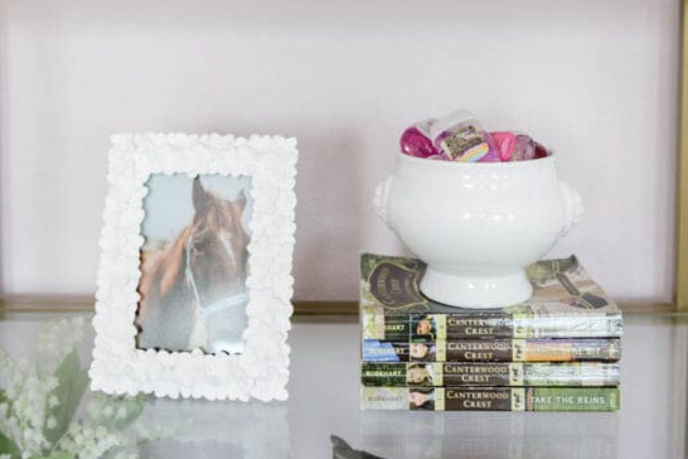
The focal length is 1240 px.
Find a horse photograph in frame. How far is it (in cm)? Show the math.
Position in the image: (195, 267)
Opposite edges: (185, 396), (206, 135)
Apparent size = sqrt((206 - 185)**2 + (396 - 135)**2) = 262 px
True size ~ 22.7 cm
Depth = focal length * true size / apparent size = 1240 * 22.7 / 262 = 107.4 cm
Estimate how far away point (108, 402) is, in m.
1.060
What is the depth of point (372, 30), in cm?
127.8
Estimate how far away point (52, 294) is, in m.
1.304
